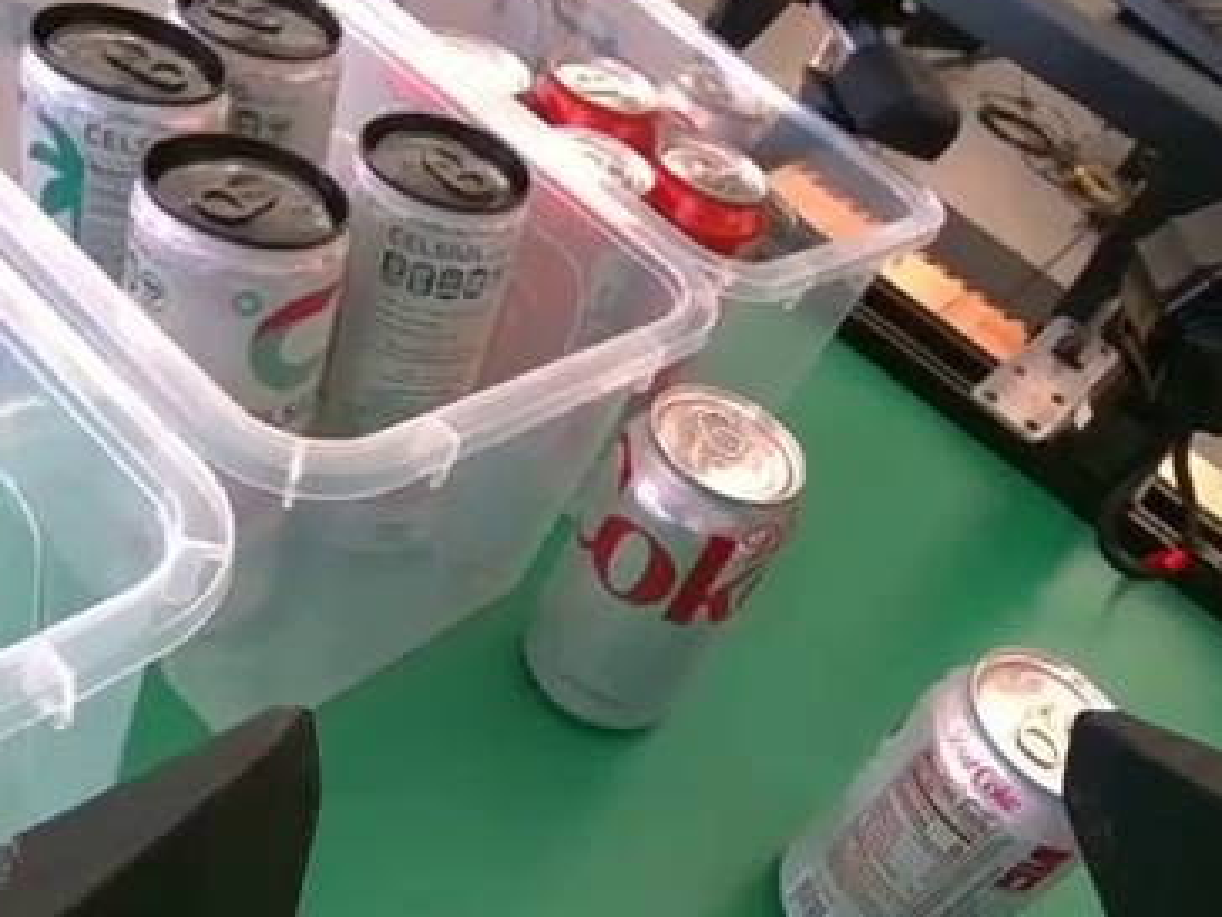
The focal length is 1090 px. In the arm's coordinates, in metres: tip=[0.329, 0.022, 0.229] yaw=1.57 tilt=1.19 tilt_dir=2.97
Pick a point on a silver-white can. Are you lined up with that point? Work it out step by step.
Silver-white can: at (236, 220)
Where the gripper would land if lowered vertically: below the image
Error right in the image ≈ -0.082 m
Error up in the image ≈ 0.200 m
Image right, in the arm's axes = (cos(yaw), sin(yaw)) = (cos(1.57), sin(1.57)) = (0.001, 1.000)
Image up, in the arm's axes = (-sin(yaw), cos(yaw)) = (-1.000, 0.001)
Move = error right * image right + error up * image up = -0.082 * (0.001, 1.000) + 0.200 * (-1.000, 0.001) = (-0.200, -0.082) m
Target = tip + move = (0.329, 0.022) + (-0.200, -0.082) = (0.129, -0.060) m
Distance to move = sqrt((-0.200)^2 + (-0.082)^2) = 0.216 m
Lined up (within 0.02 m)? 0.216 >= 0.02, so no
